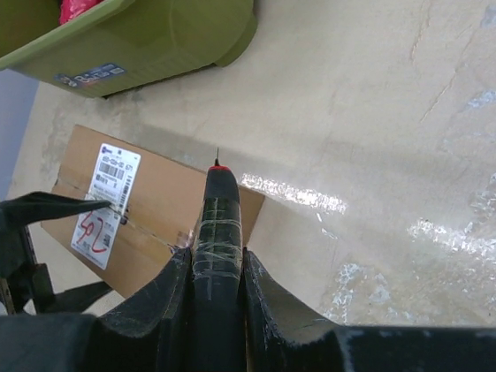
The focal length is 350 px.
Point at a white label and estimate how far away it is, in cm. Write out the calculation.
Position in the image: (118, 163)
Edge pixels: (87, 258), (122, 150)
Apparent size = √((122 - 87)² + (258 - 150)²) = 114 px
Physical size ≈ 12.8 cm
Depth = focal length × physical size / apparent size = 350 × 12.8 / 114 = 39.3 cm
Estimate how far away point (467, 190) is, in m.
0.273
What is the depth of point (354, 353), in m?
0.035
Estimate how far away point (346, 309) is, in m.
0.313
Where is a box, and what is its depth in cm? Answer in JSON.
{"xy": [166, 190], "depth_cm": 33.5}
